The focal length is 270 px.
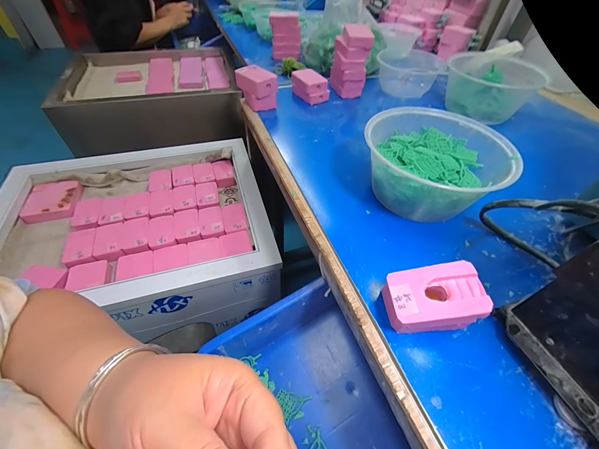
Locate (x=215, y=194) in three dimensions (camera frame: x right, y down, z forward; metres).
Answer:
(-0.185, -0.066, 0.590)

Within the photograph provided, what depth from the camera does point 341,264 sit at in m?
0.282

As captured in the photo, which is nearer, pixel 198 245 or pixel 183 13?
pixel 198 245

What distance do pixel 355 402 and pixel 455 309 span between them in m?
0.193

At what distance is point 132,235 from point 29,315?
297 mm

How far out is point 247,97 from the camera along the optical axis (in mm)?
494

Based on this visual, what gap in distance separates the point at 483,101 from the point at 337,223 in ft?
1.409

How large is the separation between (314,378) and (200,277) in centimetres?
23.0

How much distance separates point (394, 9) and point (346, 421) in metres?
1.132

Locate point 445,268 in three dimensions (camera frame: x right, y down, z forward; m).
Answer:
(0.126, 0.038, 0.230)

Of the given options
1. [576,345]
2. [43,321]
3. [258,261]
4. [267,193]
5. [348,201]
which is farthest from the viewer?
[267,193]

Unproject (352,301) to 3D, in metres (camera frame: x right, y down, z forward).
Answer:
(0.051, 0.075, 0.259)

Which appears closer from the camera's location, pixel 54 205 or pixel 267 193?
pixel 54 205

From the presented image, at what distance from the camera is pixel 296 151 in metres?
0.412

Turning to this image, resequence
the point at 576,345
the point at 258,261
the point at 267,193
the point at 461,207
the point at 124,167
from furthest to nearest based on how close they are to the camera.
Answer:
the point at 267,193, the point at 124,167, the point at 258,261, the point at 461,207, the point at 576,345

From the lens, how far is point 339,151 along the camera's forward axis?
426 mm

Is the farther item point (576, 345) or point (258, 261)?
point (258, 261)

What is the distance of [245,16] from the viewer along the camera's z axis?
847mm

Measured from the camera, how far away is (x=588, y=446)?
19.0cm

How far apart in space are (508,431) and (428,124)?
1.099ft

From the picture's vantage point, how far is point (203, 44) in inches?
40.54

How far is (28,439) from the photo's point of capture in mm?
139

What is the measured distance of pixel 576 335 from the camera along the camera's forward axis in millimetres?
195
